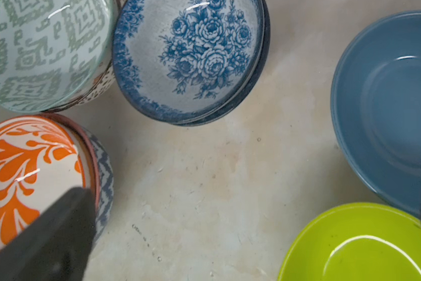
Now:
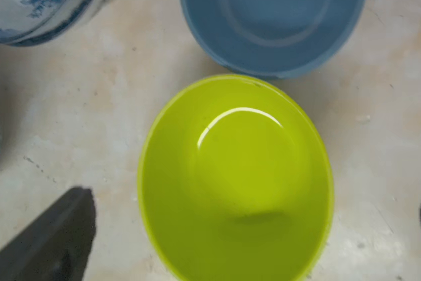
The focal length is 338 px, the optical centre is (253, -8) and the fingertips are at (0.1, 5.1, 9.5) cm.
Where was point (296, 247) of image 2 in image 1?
out of view
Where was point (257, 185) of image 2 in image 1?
out of view
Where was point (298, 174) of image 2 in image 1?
out of view
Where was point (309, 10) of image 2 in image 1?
out of view
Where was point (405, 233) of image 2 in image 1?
out of view
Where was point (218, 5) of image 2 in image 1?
[361, 119]
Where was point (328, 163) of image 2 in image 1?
out of view
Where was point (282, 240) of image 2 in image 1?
out of view
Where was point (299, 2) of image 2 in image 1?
out of view
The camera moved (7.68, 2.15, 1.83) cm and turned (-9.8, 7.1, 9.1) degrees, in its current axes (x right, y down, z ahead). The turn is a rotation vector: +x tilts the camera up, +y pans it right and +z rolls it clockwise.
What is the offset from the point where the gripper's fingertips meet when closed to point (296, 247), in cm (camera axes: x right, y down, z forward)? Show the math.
Match in image 1: out of view, so can't triangulate
Depth by eye ≈ 19.2 cm
Right of the camera ≈ 2.4 cm
Down from the camera ≈ 13.4 cm
Offset = (right, down, depth) − fingertips = (2.4, 13.4, 19.2) − (0.1, 5.1, 9.5) = (2.3, 8.3, 9.7) cm
Is that point where the fingertips would close? no
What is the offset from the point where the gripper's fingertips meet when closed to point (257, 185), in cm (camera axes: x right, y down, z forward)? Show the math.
Match in image 1: out of view, so can't triangulate
Depth by eye ≈ 22.5 cm
Right of the camera ≈ 0.3 cm
Down from the camera ≈ 11.9 cm
Offset = (right, down, depth) − fingertips = (0.3, 11.9, 22.5) − (0.1, 5.1, 9.5) = (0.2, 6.8, 13.0) cm
Is that point where the fingertips would close? no
